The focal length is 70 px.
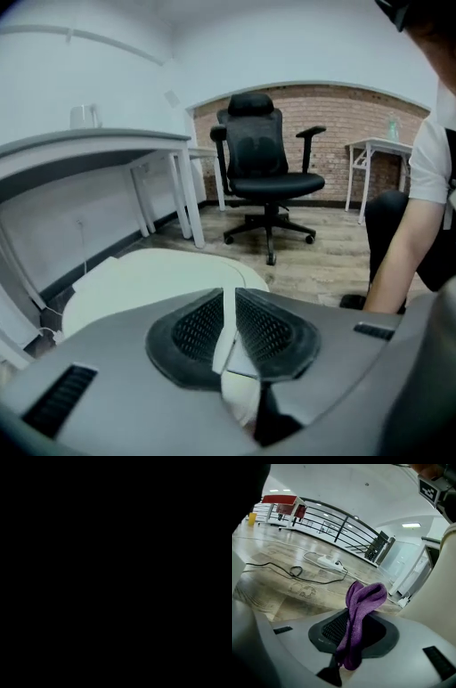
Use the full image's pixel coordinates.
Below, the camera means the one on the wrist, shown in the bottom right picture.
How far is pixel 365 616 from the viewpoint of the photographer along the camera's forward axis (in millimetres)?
85

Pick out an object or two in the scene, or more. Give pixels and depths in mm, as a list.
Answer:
- cloth [359,608]: 92 mm
- white power strip [328,561]: 574 mm

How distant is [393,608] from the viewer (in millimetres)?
399

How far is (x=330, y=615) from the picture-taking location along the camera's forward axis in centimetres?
8.3

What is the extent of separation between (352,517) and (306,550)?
176.0 cm

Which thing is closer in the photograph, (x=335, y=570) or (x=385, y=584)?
(x=335, y=570)

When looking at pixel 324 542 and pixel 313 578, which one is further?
pixel 324 542

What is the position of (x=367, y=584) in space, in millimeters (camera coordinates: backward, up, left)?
(-594, -77, -221)

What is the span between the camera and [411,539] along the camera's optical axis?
7.715 feet

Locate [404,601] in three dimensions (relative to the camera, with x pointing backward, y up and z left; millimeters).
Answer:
(-553, -301, -697)

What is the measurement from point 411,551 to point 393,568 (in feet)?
4.816

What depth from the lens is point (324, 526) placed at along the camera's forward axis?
1.718 meters

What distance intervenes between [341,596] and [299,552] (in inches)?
21.35

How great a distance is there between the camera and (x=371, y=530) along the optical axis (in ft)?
5.604

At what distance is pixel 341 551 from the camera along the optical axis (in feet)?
5.370

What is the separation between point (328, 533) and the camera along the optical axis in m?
1.757

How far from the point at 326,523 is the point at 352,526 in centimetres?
79.6

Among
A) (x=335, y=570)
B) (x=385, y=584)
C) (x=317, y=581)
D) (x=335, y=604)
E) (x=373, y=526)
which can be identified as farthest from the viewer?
(x=373, y=526)
